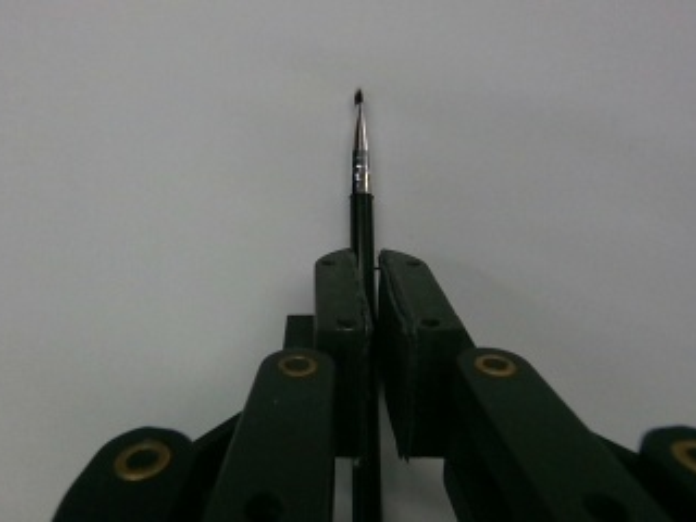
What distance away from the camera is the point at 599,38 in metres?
0.156

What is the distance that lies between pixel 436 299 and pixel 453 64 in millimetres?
99

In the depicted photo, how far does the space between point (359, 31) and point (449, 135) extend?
0.049 metres

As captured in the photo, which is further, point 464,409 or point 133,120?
point 133,120

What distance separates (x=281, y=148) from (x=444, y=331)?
0.082 meters

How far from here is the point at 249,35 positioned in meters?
0.150

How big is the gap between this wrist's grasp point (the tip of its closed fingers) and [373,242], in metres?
0.012

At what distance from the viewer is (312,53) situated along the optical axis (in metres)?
0.148

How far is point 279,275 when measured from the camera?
117 millimetres

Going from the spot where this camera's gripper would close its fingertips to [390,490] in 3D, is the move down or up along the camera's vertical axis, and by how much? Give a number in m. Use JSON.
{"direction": "down", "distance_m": 0.035}

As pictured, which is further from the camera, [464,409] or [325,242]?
[325,242]

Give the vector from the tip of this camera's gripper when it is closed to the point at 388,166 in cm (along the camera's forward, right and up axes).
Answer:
(1.9, 0.8, 3.2)

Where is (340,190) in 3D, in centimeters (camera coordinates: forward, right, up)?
(12.8, -0.2, 1.9)

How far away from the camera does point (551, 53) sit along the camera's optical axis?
15.2 centimetres

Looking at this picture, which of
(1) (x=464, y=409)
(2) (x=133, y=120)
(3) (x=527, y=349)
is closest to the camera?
(1) (x=464, y=409)

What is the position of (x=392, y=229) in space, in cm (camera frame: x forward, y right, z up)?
(12.3, 1.1, 0.8)

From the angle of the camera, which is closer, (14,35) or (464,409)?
(464,409)

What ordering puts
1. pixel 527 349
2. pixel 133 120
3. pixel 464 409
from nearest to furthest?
pixel 464 409 → pixel 527 349 → pixel 133 120

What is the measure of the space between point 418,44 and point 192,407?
0.414ft

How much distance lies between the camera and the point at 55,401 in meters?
0.102

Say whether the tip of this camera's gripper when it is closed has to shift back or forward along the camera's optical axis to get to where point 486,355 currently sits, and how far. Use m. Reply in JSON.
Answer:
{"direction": "back", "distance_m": 0.045}

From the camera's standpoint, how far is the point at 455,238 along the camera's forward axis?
0.123 meters

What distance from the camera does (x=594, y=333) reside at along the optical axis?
0.114 m

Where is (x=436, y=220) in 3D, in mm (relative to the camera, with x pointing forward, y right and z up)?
(125, 23, 11)

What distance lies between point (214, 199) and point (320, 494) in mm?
94

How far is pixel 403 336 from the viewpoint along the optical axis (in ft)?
0.240

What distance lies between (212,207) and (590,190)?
0.336ft
